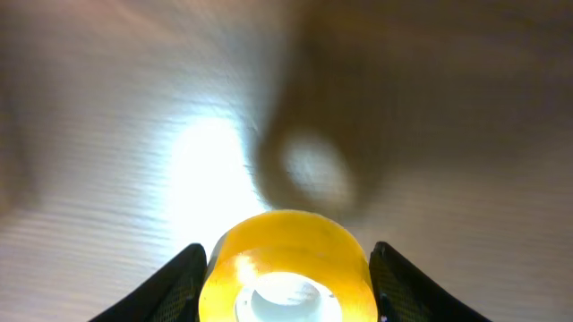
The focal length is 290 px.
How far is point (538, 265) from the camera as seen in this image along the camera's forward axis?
0.14 m

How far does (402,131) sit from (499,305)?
11.0 centimetres

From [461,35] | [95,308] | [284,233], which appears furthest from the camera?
[95,308]

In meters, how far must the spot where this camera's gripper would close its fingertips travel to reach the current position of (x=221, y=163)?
0.06

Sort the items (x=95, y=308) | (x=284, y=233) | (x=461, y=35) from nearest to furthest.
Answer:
(x=284, y=233) → (x=461, y=35) → (x=95, y=308)

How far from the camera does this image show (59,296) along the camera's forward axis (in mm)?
168

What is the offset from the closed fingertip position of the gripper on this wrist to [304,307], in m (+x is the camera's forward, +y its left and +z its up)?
(0.001, -0.007, -0.014)

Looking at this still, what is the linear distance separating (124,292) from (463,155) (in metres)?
0.19

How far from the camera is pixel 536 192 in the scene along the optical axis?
123 millimetres

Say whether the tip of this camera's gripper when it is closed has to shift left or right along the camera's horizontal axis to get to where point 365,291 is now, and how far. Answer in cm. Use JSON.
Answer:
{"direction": "right", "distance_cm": 2.3}

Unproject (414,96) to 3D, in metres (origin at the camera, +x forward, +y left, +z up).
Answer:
(0.112, -0.051, 0.025)

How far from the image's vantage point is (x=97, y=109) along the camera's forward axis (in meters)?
0.12

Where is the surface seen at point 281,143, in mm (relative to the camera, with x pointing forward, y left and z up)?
(123, 1, 7)

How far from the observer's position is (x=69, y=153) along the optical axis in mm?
132

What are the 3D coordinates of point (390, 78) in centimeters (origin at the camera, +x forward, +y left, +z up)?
(11.0, -4.1, 3.1)

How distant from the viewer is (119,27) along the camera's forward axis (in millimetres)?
110

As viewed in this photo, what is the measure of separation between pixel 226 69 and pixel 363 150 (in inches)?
2.54

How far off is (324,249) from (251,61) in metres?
0.07

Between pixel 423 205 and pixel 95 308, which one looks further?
pixel 95 308

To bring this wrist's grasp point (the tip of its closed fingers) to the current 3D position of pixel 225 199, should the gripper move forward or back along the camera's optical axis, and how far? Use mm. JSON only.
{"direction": "forward", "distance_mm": 41}

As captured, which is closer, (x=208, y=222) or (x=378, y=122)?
(x=378, y=122)

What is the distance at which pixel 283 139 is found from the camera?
0.401 ft

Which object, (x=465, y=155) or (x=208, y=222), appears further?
(x=208, y=222)

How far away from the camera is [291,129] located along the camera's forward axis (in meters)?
0.12

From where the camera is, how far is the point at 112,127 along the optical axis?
4.95 inches
